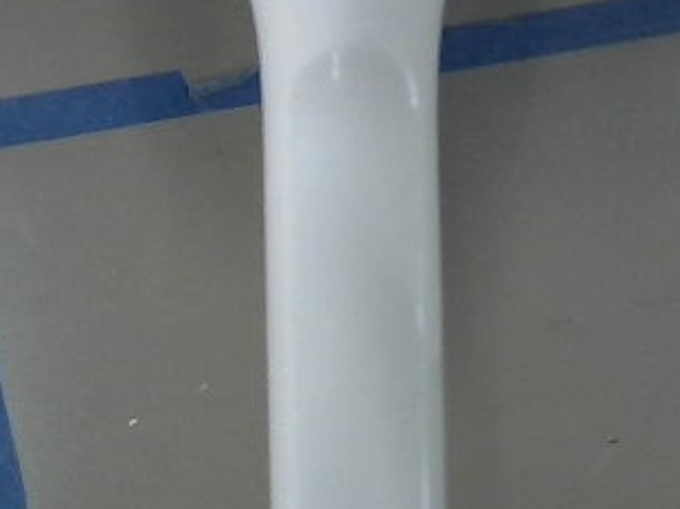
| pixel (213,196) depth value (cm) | 21.8 |
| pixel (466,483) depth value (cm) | 26.3 |
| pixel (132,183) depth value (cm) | 21.2 |
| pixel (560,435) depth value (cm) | 26.6 |
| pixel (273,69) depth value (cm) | 14.3 |
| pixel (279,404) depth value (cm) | 14.2 |
